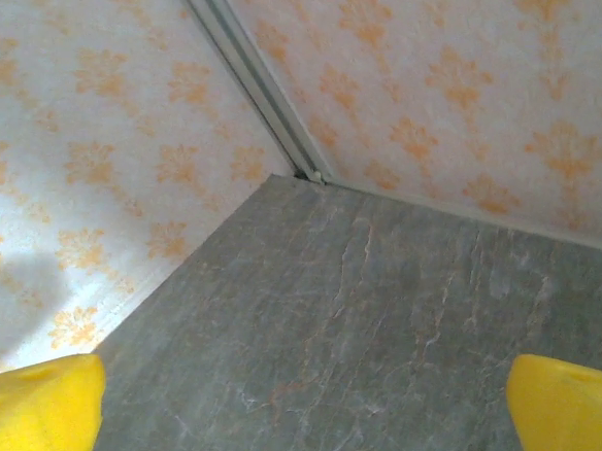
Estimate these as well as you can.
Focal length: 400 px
How much farther from the viewer is the point at x=494, y=14 than the point at x=502, y=445 in millimetres?
32 millimeters.

If I'm looking through this camera, how far away is the point at x=12, y=127 in millimetres?
390 millimeters.

Depth-wise, which is further back, the point at x=557, y=341 or the point at x=156, y=66?
The point at x=156, y=66.

Tell me the distance from the viewpoint to the point at x=543, y=263. [millimetres]
270 millimeters.

Estimate the distance from the camera to the point at x=100, y=245. [millimetres]
460 millimeters.

What's the as-the-crow-flies distance from the point at x=502, y=445 to the point at x=557, y=341 in millimetres?
68 millimeters.

